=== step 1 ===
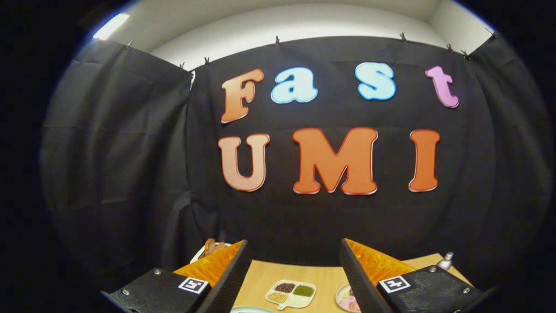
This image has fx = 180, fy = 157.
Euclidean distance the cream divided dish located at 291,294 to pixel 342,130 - 0.760 metres
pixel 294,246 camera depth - 0.782 metres
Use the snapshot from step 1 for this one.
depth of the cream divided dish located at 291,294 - 0.432 metres
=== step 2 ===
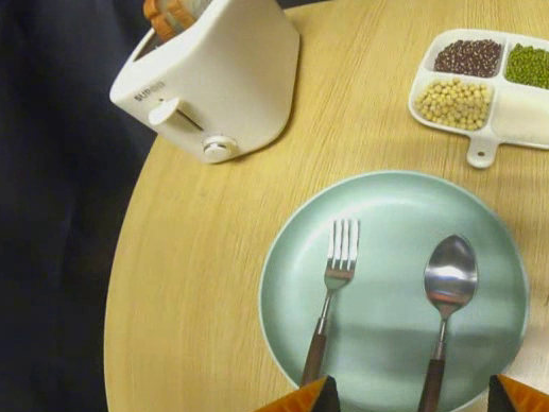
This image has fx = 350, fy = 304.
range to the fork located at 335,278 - 0.274 metres
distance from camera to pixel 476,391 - 0.173 metres
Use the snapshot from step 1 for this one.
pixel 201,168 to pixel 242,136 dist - 0.361 metres
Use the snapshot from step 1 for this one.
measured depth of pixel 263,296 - 0.432 metres
